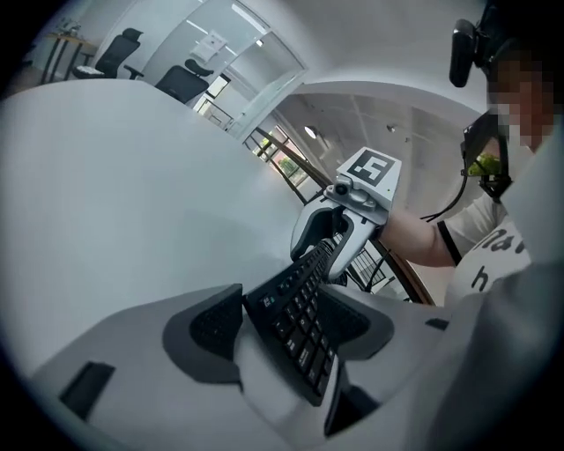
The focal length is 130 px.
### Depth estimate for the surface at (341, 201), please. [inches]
7.3 inches

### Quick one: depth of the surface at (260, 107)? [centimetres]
184.1 centimetres

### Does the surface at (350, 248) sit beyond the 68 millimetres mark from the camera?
yes

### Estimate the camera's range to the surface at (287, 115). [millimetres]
4220 millimetres

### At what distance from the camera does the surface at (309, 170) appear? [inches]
39.1 inches

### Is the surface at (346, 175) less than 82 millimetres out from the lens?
no

